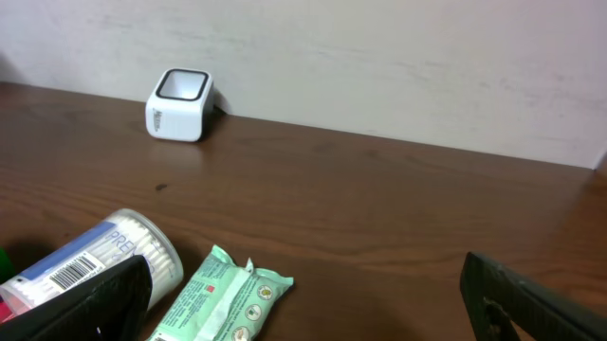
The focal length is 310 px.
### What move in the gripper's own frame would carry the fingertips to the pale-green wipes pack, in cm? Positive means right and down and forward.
-5.6, 11.9, 10.7

